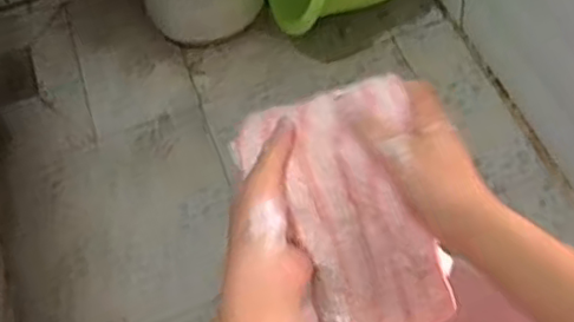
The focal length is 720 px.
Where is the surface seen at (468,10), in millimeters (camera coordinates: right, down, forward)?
(260, -217, 1016)

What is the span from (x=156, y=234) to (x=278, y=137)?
1.637ft

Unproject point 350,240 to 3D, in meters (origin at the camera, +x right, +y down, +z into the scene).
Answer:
(0.045, 0.056, 0.508)

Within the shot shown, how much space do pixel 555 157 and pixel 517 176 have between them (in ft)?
0.176

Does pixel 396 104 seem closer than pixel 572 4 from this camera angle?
Yes

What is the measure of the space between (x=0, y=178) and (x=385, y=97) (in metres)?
0.687

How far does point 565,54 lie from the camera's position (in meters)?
0.798

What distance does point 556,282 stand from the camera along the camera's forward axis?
0.377 metres

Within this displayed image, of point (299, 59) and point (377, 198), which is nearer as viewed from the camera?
point (377, 198)

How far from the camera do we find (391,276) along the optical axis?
1.745ft

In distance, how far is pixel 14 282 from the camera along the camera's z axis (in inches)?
35.62

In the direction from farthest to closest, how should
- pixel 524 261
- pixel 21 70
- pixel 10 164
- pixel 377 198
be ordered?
pixel 21 70 → pixel 10 164 → pixel 377 198 → pixel 524 261

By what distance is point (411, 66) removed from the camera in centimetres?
105.0

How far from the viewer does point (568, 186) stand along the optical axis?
2.941 feet

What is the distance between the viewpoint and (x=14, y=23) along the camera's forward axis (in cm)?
118.8

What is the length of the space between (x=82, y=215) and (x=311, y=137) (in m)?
0.563

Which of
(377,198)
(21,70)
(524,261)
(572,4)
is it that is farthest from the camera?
(21,70)

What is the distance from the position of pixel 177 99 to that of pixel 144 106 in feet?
0.163

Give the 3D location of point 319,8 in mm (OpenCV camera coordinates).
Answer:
(43, -202, 949)

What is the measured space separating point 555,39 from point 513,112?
0.182 m

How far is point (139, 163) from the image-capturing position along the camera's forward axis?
3.331 feet

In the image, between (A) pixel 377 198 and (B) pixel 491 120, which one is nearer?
(A) pixel 377 198

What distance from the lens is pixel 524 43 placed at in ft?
2.890
